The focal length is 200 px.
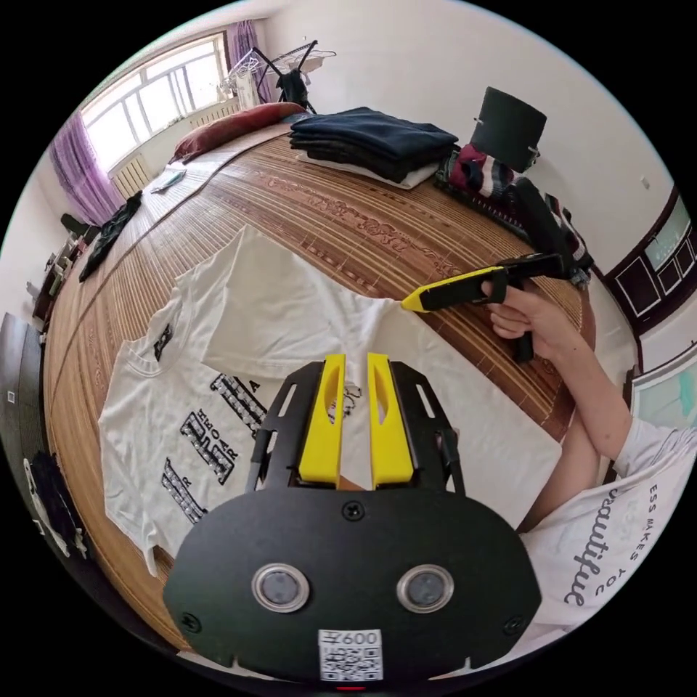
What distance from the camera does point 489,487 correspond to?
0.242 m

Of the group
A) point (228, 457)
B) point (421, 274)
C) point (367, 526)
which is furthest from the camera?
point (421, 274)

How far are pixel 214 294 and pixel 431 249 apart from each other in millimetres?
425

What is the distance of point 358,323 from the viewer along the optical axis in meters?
0.318

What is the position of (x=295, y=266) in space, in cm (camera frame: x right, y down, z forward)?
(-10.4, -16.6, 34.9)

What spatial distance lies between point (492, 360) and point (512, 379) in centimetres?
5.1

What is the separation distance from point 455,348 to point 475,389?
7.3 centimetres

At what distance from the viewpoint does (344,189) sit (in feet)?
1.280

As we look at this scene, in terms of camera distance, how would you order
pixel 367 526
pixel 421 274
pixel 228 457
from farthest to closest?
1. pixel 421 274
2. pixel 228 457
3. pixel 367 526

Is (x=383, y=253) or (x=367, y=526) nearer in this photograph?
(x=367, y=526)

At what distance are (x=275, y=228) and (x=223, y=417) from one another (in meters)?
0.404

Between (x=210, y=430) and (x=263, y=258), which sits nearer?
(x=210, y=430)

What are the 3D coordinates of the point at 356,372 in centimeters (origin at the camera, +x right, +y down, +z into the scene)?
(0.5, 2.2, 29.8)

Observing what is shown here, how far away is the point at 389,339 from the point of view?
31.1 cm

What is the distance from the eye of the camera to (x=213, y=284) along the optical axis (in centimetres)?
34.2

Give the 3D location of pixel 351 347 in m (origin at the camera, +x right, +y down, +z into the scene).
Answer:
(-0.002, -0.014, 0.308)

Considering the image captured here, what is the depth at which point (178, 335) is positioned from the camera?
1.004ft

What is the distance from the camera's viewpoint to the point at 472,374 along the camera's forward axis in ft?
0.969

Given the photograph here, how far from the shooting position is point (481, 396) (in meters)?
0.285

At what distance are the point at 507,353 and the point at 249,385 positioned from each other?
1.405 ft

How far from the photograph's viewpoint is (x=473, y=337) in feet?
0.995

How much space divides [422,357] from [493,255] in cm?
27.6
